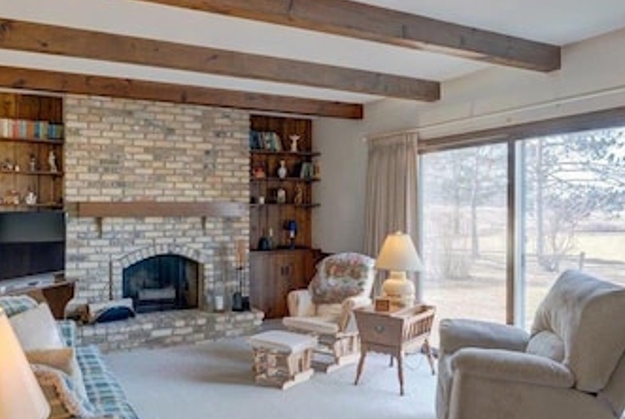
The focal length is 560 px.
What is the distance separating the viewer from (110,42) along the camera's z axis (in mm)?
3714

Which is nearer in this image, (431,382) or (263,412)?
(263,412)

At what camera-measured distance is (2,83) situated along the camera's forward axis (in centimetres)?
449

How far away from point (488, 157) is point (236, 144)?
289 centimetres

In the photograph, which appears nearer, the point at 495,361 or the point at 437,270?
the point at 495,361

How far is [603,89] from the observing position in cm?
384

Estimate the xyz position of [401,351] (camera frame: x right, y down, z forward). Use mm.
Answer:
(647, 1059, 4202)

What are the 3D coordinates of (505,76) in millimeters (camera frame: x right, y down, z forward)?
(1550, -1084, 4616)

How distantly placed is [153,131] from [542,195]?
389 centimetres

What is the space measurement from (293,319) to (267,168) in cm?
244

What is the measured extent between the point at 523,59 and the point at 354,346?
110 inches

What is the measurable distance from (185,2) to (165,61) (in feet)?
4.35

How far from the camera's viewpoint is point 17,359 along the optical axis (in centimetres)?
151

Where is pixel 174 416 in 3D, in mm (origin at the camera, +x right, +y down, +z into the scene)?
(-931, 1382, 3689)

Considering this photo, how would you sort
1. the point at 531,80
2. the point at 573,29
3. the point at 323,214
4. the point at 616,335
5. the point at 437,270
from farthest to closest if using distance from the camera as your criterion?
the point at 323,214
the point at 437,270
the point at 531,80
the point at 573,29
the point at 616,335

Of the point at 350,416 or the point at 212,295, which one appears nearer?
the point at 350,416

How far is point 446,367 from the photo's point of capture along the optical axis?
330 cm

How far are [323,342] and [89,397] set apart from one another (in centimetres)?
273

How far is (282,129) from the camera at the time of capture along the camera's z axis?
7.11 metres

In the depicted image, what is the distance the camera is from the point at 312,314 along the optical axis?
18.0 ft

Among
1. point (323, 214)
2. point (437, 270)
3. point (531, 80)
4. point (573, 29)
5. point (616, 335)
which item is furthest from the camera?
point (323, 214)

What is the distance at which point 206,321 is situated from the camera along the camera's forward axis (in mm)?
5823

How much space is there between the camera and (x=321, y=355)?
4971mm
